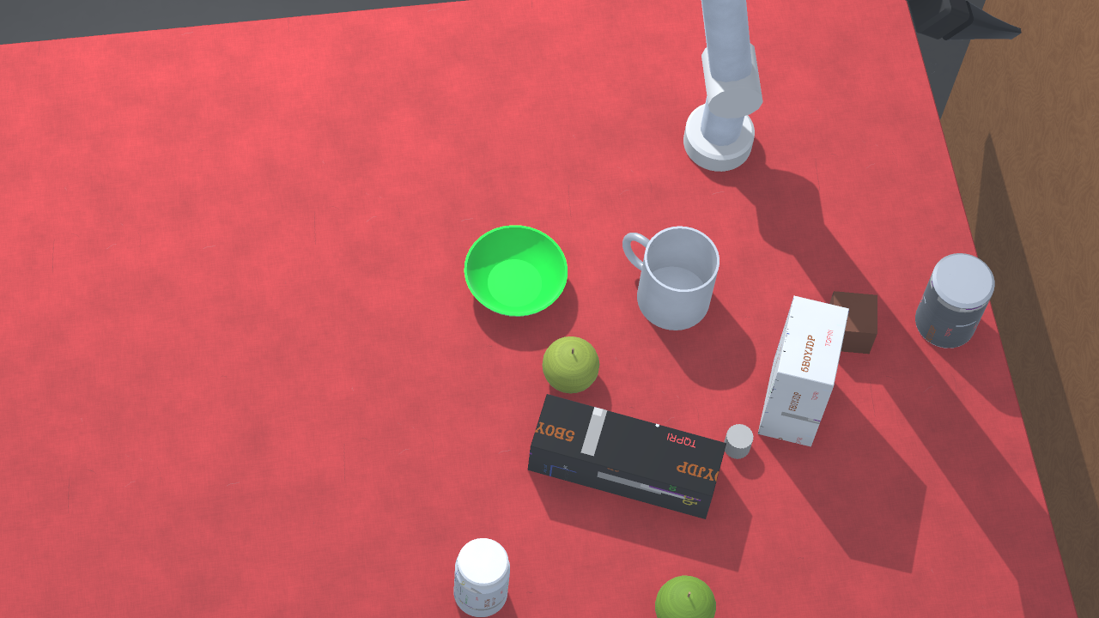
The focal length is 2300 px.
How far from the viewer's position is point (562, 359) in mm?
2676

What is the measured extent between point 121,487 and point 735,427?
0.711 metres

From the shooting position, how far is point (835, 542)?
8.702ft

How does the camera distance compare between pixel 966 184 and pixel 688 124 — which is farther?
pixel 966 184

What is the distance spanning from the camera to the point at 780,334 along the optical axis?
2776mm

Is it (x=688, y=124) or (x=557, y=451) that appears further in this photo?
(x=688, y=124)

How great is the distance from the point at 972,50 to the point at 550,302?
882mm

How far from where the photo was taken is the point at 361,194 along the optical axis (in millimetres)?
2835

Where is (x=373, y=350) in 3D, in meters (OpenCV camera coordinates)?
(-0.210, 0.049, 2.735)

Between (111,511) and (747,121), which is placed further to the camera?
(747,121)

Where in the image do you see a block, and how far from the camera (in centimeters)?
(858,320), 273.1 centimeters

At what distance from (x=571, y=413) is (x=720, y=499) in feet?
0.668

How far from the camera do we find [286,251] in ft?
9.158

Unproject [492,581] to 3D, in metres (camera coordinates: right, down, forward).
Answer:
(-0.062, 0.296, 2.501)

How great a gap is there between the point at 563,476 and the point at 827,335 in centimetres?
34.6

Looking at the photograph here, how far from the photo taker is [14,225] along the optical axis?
2787 millimetres

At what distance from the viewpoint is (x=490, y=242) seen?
2.786 meters

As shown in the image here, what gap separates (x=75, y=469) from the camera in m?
2.641
